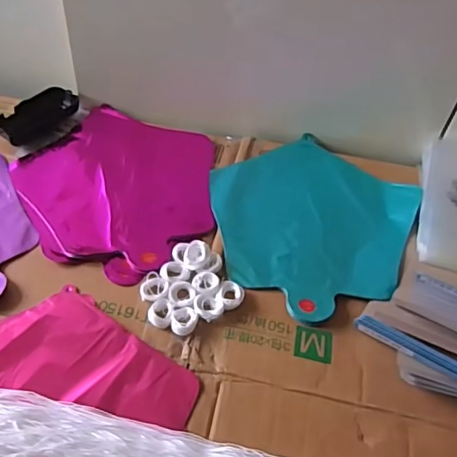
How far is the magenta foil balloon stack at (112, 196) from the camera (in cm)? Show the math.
Edges: (10, 167), (213, 167)
True size ≈ 23.7 cm
Size in the image = 213 - 10 = 203 px
Focal length ≈ 530 px
Distance from the camera = focal length · true size / size in the image = 530 · 23.7 / 203 = 61.9 cm
